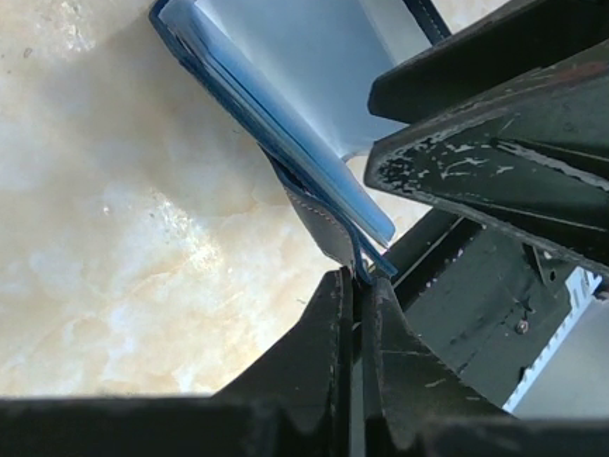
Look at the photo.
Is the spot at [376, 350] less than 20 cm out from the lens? yes
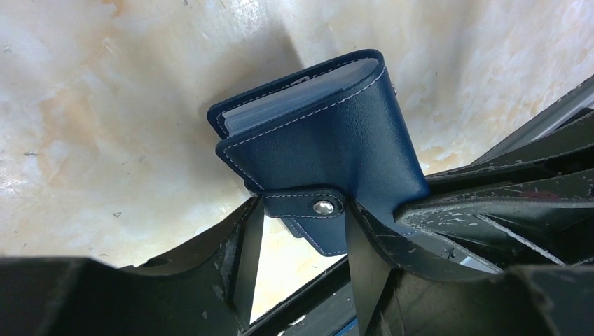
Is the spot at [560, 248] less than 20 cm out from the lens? yes
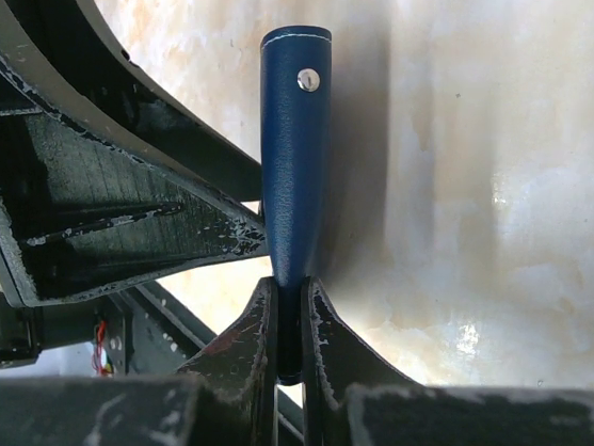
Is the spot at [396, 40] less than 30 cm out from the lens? yes
